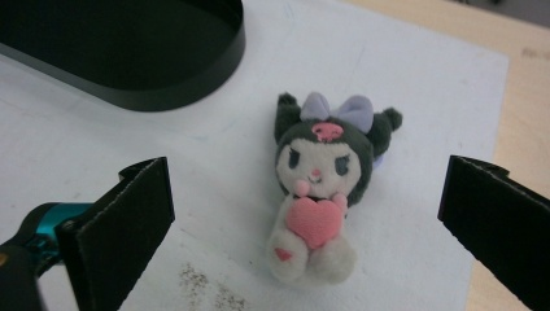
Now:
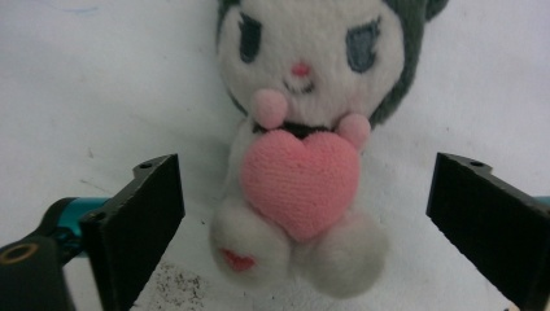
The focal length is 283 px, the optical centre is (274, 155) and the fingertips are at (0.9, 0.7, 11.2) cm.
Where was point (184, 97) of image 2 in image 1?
[247, 186]
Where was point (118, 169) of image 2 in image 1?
[204, 224]
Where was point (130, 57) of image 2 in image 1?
[220, 162]
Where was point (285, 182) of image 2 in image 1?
[308, 217]
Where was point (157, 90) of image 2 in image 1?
[233, 181]
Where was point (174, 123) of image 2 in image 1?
[240, 200]
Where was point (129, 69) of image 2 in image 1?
[219, 168]
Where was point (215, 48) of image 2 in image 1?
[275, 161]
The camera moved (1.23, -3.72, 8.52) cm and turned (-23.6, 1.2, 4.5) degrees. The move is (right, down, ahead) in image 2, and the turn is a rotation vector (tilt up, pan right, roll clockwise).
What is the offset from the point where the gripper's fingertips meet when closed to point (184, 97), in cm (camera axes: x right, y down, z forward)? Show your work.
Match in image 1: (247, 186)
Lens distortion: small
With the camera's turn undone = (247, 186) rotated by (23.6, -1.2, -4.5) degrees = (238, 69)
Disparity in x = 238 - 184 = 54 px
Pixels from centre = 238 - 274 = -36 px
Depth = (focal length * move right - pixels from centre * move ahead) / disparity = (283 * 1.23 - (-36) * 8.52) / 54 = (348.09 - (-306.72)) / 54 = 654.81 / 54 = 12.1 cm
Right of the camera = (x - centre x) * depth / focal length = (184 - 274) * 12.1 / 283 = -3.8 cm
Down from the camera = (y - centre y) * depth / focal length = (97 - 155) * 12.1 / 283 = -2.5 cm
From the fingertips = (right, down, depth) - fingertips = (-3.8, -2.5, 12.1) - (0.9, 0.7, 11.2) = (-4.7, -3.2, 0.9) cm
Between the fingers? no
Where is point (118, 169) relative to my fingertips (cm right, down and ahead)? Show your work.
Match in image 1: (204, 224)
Lens distortion: small
With the camera's turn undone = (204, 224) rotated by (23.6, -1.2, -4.5) degrees = (200, 111)
Disparity in x = 200 - 118 = 82 px
Pixels from centre = 200 - 274 = -74 px
Depth = (focal length * move right - pixels from centre * move ahead) / disparity = (283 * 1.23 - (-74) * 8.52) / 82 = (348.09 - (-630.48)) / 82 = 978.57 / 82 = 11.9 cm
Right of the camera = (x - centre x) * depth / focal length = (118 - 274) * 11.9 / 283 = -6.6 cm
Down from the camera = (y - centre y) * depth / focal length = (169 - 155) * 11.9 / 283 = 0.6 cm
From the fingertips = (right, down, depth) - fingertips = (-6.6, 0.6, 11.9) - (0.9, 0.7, 11.2) = (-7.5, -0.1, 0.7) cm
Between the fingers? no
